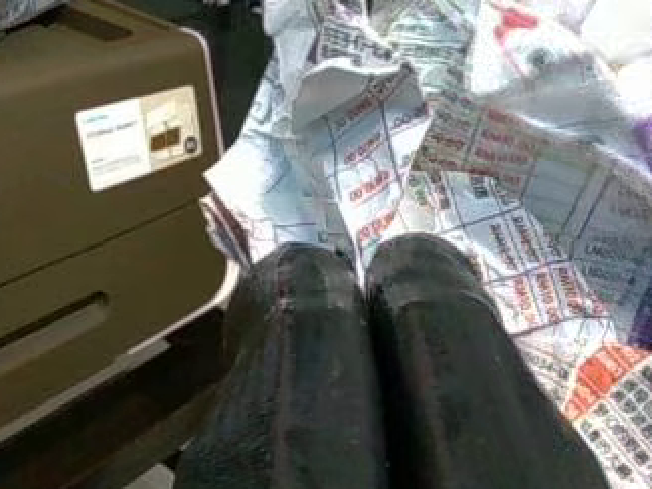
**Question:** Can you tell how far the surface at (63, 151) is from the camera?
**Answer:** ~18.9 inches

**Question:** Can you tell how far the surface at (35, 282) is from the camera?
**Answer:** ~18.9 inches

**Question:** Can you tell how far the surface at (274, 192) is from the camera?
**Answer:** ~4.6 inches

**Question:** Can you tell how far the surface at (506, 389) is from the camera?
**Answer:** ~2.7 inches

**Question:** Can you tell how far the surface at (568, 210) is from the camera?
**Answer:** ~5.1 inches

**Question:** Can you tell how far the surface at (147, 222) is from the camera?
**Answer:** ~21.3 inches

